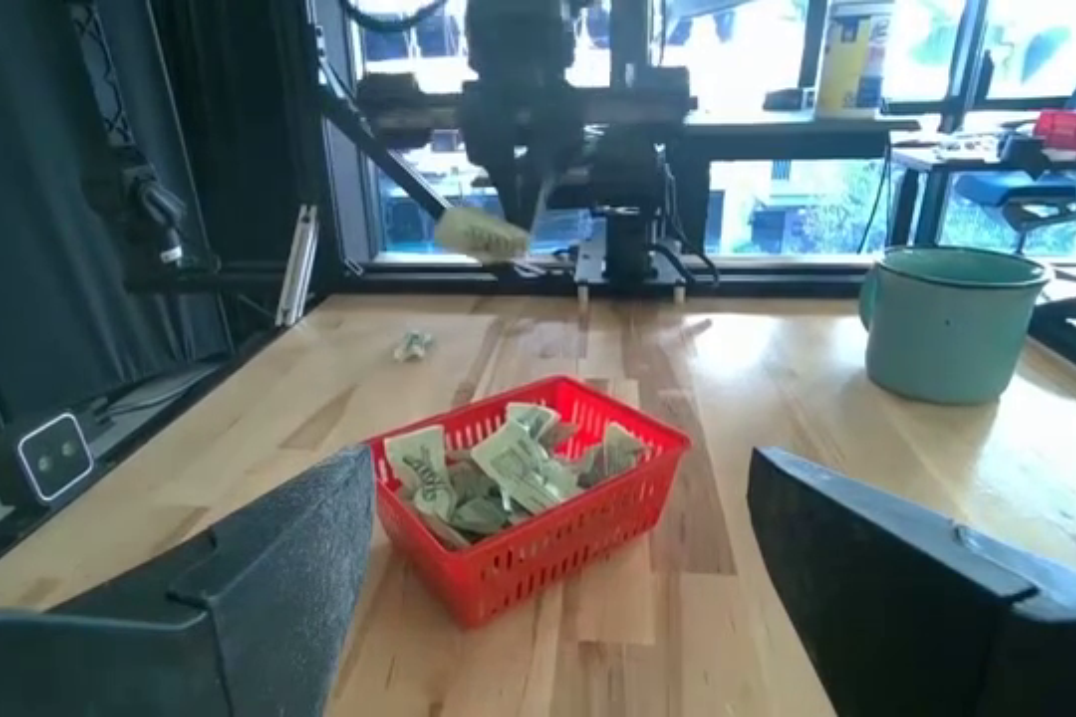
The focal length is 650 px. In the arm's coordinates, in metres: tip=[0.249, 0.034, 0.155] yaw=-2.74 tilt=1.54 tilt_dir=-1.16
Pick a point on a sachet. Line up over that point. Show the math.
Sachet: pixel (483, 236)
Where the gripper would land: below the picture
Error right in the picture: about -0.027 m
Error up in the picture: about 0.291 m
Picture right, in the arm's axes = (cos(yaw), sin(yaw)) = (cos(-2.74), sin(-2.74)) = (-0.920, -0.391)
Picture up, in the arm's axes = (-sin(yaw), cos(yaw)) = (0.391, -0.920)
Move = error right * picture right + error up * picture up = -0.027 * (-0.920, -0.391) + 0.291 * (0.391, -0.920) = (0.139, -0.257) m
Target = tip + move = (0.249, 0.034) + (0.139, -0.257) = (0.388, -0.223) m
Distance to move = sqrt(0.139^2 + (-0.257)^2) = 0.292 m
Lined up already (within 0.02 m)? 0.292 >= 0.02, so no
